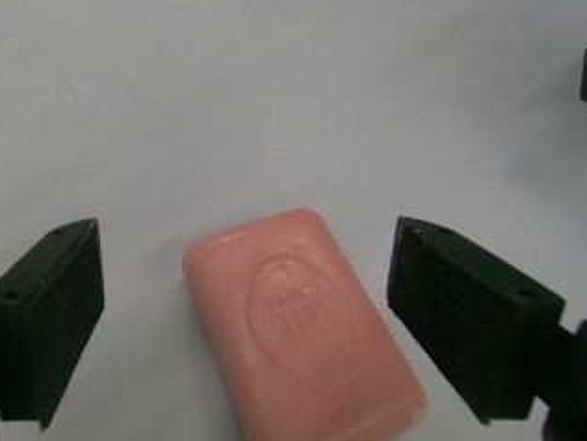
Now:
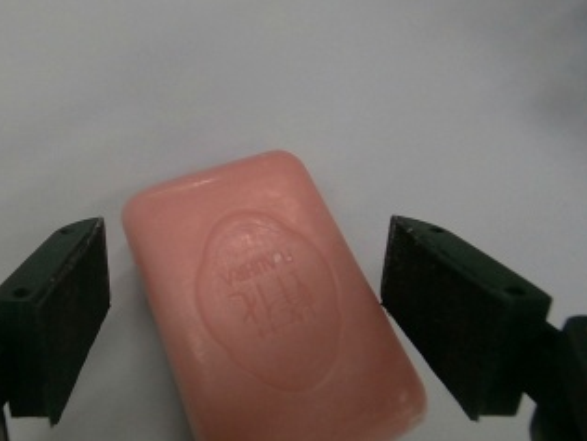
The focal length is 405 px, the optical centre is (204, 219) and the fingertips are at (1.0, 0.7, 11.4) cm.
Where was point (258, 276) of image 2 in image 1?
[293, 303]
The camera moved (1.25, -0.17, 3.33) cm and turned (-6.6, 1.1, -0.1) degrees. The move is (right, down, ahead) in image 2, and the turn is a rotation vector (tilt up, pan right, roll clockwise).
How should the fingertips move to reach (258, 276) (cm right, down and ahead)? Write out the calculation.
In image 1: (293, 303)
Lens distortion: small
Without the rotation = (293, 303) rotated by (6.6, -1.1, 0.1) degrees = (283, 255)
Parallax in x = 283 - 258 = 25 px
Pixels from centre = 283 - 204 = 79 px
Depth = (focal length × move right - pixels from centre × move ahead) / parallax = (405 × 1.25 - 79 × 3.33) / 25 = (506.25 - 263.07) / 25 = 243.18 / 25 = 9.7 cm
Right of the camera = (x - centre x) × depth / focal length = (258 - 204) × 9.7 / 405 = 1.3 cm
Down from the camera = (y - centre y) × depth / focal length = (276 - 219) × 9.7 / 405 = 1.4 cm
Offset = (right, down, depth) - fingertips = (1.3, 1.4, 9.7) - (1.0, 0.7, 11.4) = (0.3, 0.7, -1.7) cm
If I closed now, would that point be between the fingertips? yes
